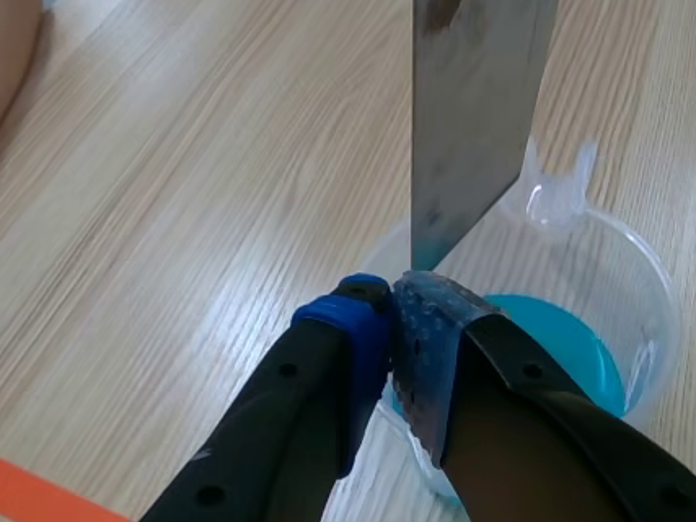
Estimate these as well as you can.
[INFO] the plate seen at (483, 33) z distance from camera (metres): 0.111
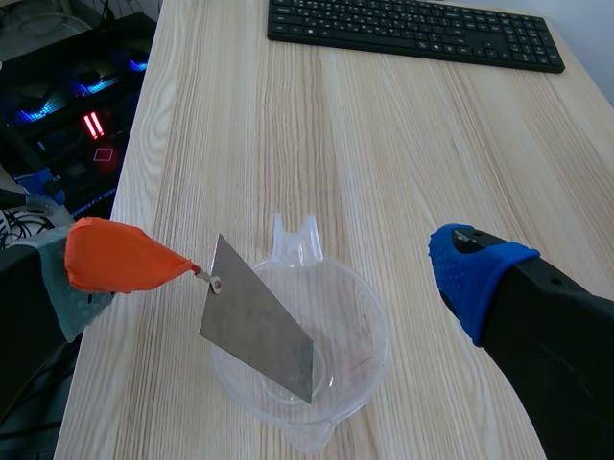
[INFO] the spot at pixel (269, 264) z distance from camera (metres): 0.217
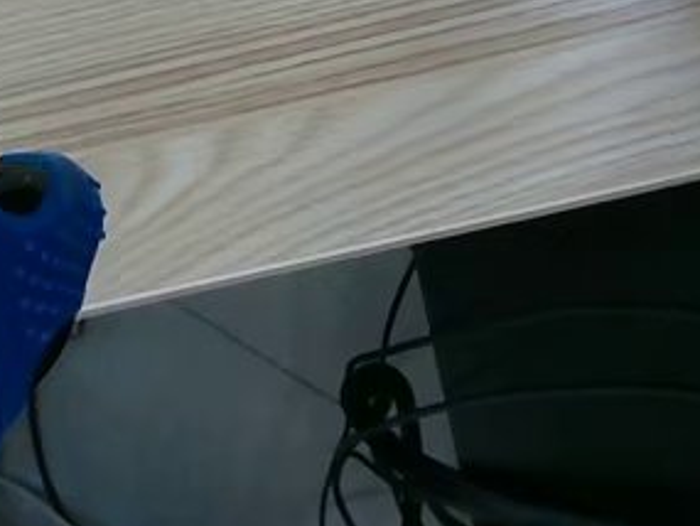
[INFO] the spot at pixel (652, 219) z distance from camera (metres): 0.435
